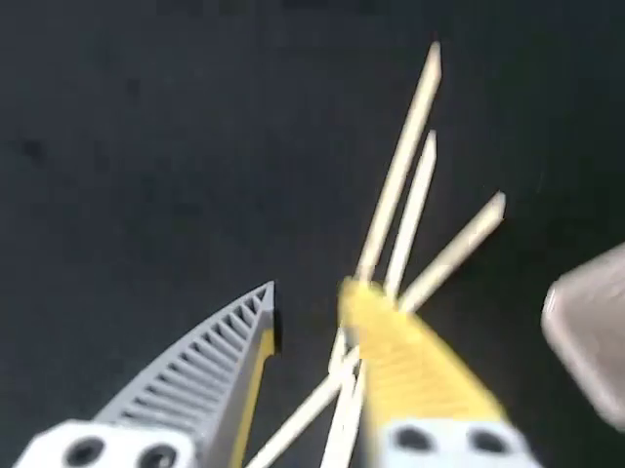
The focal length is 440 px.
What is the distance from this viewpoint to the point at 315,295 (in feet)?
0.807

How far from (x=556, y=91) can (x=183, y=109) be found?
0.772 feet

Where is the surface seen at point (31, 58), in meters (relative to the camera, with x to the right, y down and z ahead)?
(-0.220, -0.138, 0.347)

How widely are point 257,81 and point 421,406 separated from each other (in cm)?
26.0

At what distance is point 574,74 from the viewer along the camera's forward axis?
263mm

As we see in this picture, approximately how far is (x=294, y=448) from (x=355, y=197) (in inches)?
5.51

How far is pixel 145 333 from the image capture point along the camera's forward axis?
255 mm

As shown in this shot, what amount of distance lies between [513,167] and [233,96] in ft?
0.597

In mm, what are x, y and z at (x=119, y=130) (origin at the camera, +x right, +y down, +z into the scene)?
(-132, -72, 306)

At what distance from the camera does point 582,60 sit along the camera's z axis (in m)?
0.265

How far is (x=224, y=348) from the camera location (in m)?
0.104

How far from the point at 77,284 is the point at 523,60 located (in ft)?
1.001

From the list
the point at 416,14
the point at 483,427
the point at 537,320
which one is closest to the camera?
the point at 483,427

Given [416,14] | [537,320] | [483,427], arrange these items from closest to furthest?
1. [483,427]
2. [537,320]
3. [416,14]

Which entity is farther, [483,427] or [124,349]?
[124,349]

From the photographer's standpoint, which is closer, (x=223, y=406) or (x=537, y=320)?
(x=223, y=406)

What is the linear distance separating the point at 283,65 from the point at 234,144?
65 mm

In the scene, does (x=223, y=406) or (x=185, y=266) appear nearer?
(x=223, y=406)

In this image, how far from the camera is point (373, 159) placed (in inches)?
10.45

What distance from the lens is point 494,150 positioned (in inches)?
10.00

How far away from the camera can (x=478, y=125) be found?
0.260m

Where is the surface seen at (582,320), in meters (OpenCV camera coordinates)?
(0.134, 0.043, 0.220)

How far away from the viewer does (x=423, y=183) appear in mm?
255
